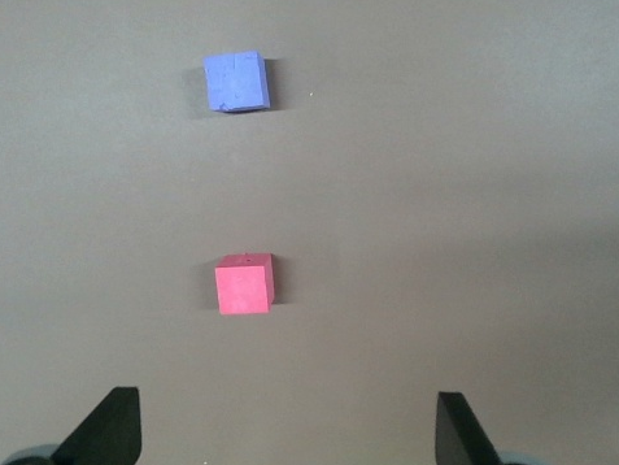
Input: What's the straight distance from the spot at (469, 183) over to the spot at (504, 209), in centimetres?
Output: Going straight from the spot at (469, 183) to the spot at (504, 209) covers 6 cm.
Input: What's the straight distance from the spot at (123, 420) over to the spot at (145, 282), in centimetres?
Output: Going straight from the spot at (123, 420) to the spot at (145, 282) covers 55 cm.
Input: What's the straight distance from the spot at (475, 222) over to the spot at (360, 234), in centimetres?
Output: Going straight from the spot at (475, 222) to the spot at (360, 234) covers 15 cm.
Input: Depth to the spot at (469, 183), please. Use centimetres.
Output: The spot at (469, 183) is at a depth of 62 cm.
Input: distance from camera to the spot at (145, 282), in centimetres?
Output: From the lens, the spot at (145, 282) is about 67 cm away.
